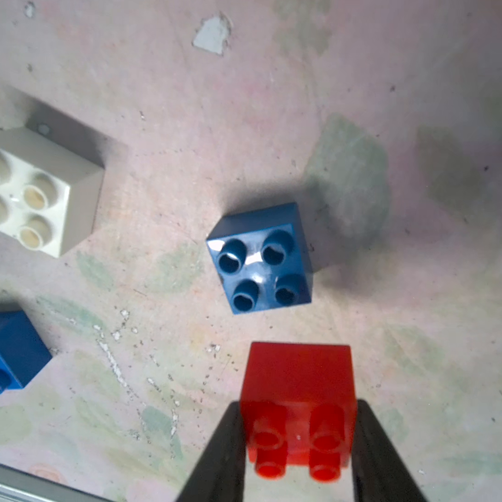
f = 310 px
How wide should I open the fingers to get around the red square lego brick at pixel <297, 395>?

32 mm

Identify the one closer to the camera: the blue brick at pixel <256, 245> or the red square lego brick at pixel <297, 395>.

The red square lego brick

